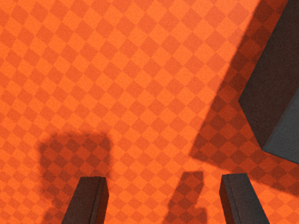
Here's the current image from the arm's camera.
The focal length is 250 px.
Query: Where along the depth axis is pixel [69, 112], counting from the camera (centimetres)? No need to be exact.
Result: 16 centimetres
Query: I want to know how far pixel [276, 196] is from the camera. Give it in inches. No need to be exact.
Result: 6 inches
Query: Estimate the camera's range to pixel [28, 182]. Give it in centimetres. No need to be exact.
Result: 19 centimetres
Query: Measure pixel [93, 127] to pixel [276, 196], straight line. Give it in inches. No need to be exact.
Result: 5 inches
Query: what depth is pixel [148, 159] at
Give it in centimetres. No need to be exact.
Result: 16 centimetres
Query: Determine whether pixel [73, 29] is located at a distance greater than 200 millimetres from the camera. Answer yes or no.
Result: no
